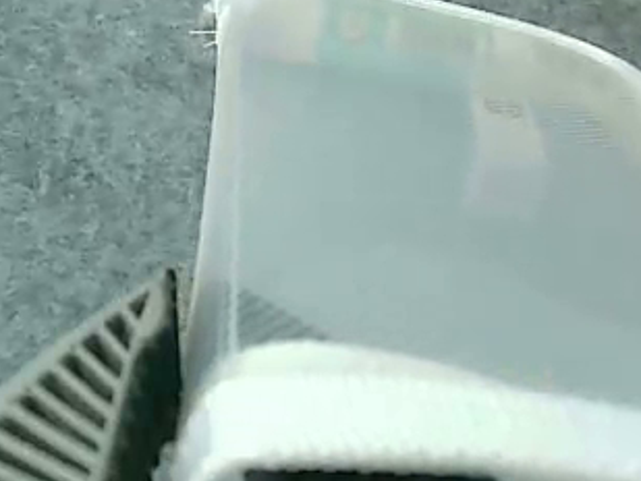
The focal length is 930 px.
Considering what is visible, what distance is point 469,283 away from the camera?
0.246 metres

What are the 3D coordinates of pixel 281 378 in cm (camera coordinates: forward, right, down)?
(10.0, -0.4, 1.5)

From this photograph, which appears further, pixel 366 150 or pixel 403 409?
pixel 366 150

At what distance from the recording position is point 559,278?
250 mm

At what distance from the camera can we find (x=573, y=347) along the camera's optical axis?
24.6cm

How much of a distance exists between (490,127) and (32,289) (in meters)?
0.129

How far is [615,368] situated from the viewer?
245 mm

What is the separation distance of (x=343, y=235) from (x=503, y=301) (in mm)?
45

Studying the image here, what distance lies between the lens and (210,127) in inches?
9.79

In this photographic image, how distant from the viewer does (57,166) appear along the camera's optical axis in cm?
24.4

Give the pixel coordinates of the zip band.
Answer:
(515, 423)

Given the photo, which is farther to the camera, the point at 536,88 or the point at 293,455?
the point at 536,88

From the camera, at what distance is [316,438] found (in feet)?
0.303

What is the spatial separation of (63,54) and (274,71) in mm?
57

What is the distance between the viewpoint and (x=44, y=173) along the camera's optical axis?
0.244 m

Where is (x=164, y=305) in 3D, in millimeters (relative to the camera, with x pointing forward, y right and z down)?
(126, -21, 9)

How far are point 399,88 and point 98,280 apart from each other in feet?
0.311
